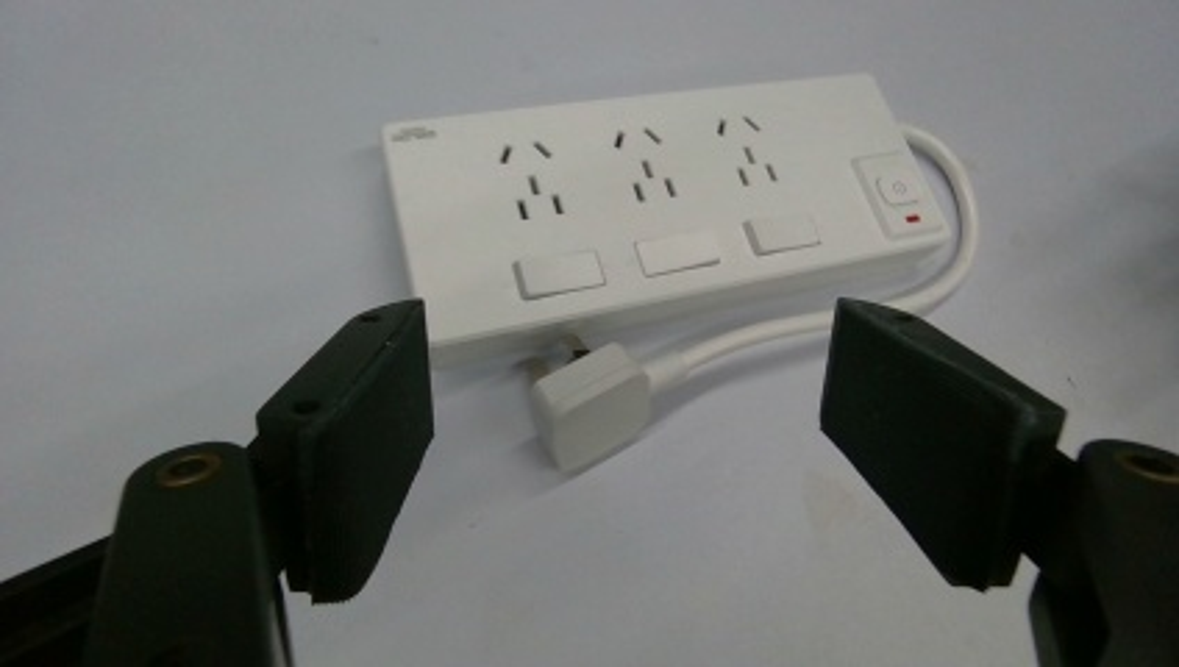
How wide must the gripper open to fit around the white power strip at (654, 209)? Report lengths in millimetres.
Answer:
87
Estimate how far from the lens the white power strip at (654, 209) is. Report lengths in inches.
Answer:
8.6
